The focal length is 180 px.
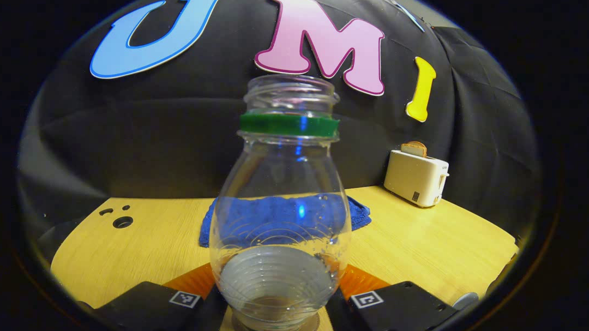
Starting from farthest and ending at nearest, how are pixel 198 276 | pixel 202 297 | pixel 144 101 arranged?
pixel 144 101
pixel 198 276
pixel 202 297

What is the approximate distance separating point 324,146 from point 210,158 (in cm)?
33.9

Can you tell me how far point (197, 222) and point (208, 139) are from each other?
0.20 metres

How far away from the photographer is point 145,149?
0.29 metres

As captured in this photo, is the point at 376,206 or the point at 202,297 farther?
the point at 376,206

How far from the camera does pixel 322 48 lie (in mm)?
307

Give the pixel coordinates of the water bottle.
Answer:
[281, 206]

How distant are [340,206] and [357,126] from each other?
43.5 centimetres

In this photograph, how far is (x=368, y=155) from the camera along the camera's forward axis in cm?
52.4

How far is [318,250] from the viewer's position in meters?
0.07

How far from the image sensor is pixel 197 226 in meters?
0.28

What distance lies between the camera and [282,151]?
6.9cm

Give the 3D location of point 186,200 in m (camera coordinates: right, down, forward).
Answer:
(-0.269, 0.097, 0.368)

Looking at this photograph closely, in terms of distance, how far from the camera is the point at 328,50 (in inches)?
12.38

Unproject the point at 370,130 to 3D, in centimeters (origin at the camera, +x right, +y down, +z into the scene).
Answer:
(23.2, -12.3, 48.5)

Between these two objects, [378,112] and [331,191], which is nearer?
[331,191]

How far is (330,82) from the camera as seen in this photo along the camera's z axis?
0.36 m

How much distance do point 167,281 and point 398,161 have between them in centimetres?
68.7
